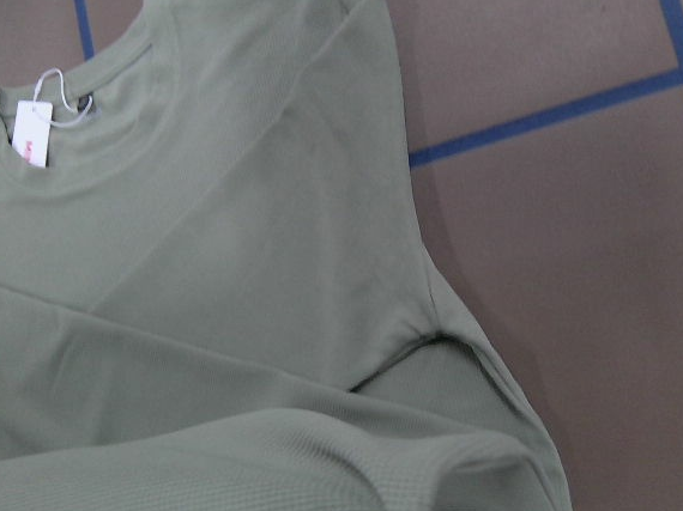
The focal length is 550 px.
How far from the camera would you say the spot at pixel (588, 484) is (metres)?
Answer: Approx. 0.314m.
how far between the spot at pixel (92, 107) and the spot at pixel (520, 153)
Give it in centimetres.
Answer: Approx. 33.5cm.
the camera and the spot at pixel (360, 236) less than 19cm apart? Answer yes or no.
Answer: No.
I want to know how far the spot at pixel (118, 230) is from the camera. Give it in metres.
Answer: Approx. 0.431m.
